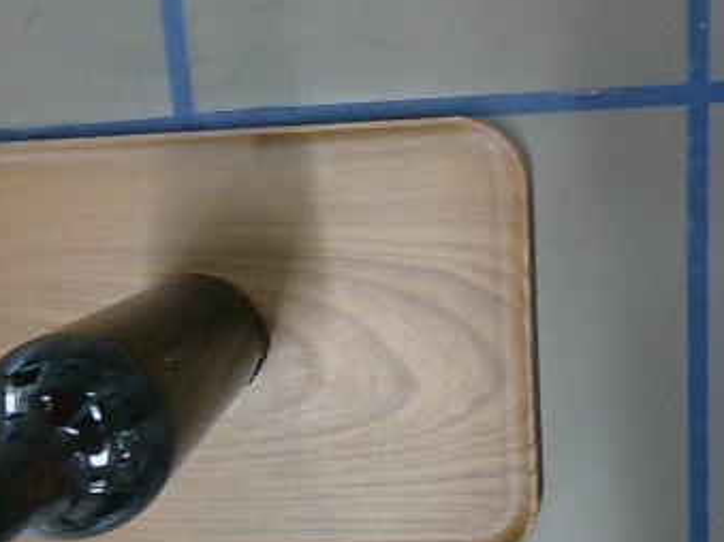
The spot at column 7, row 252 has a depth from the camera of 50 cm.
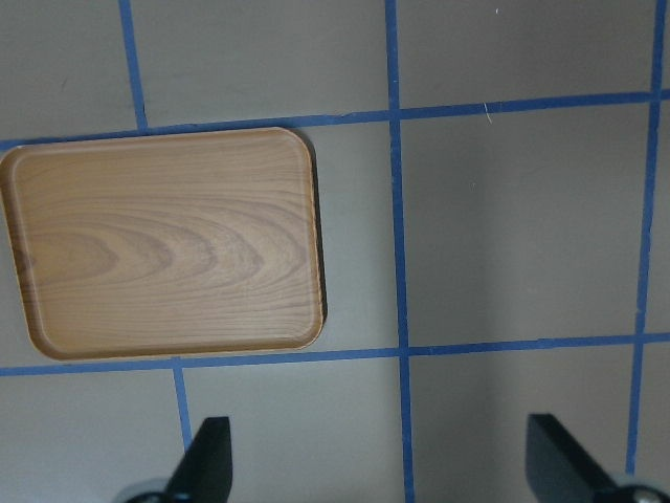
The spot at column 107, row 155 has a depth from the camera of 47 cm.
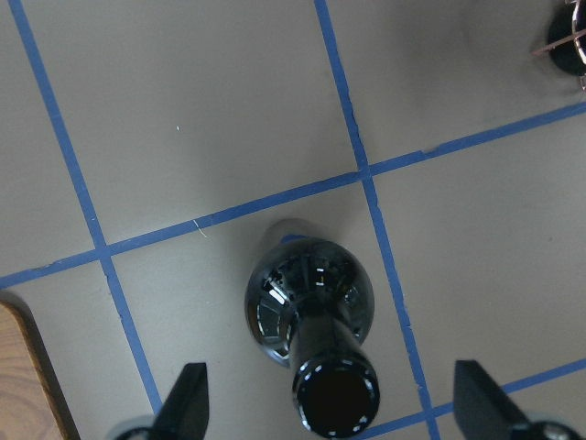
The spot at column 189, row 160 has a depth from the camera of 36 cm.
